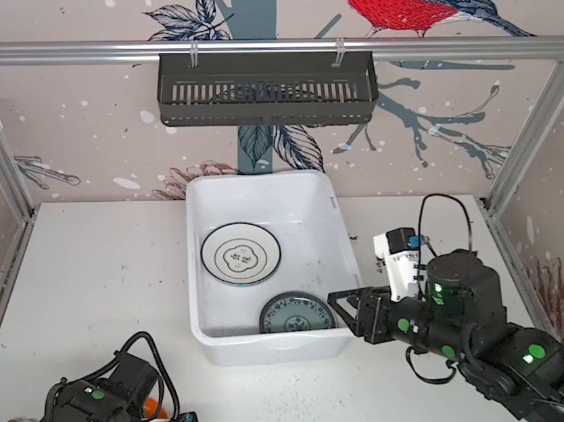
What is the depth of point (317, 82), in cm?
96.0
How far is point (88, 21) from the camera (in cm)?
92.1
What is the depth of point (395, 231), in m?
0.622
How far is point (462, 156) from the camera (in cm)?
116.6
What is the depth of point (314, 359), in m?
0.944
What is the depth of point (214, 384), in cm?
93.5
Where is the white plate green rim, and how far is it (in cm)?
(235, 253), 111.1 cm
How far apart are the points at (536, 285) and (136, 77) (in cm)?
99.3
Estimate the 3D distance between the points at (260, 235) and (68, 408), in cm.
64.5
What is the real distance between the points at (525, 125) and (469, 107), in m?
0.136
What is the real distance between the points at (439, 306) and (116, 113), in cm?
81.3
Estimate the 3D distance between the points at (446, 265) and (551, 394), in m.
0.156
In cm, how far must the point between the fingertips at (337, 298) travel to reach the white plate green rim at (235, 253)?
43.1
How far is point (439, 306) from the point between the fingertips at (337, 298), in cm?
18.9
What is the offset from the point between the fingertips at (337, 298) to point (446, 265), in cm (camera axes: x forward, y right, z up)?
-17.2, 8.4, 5.3
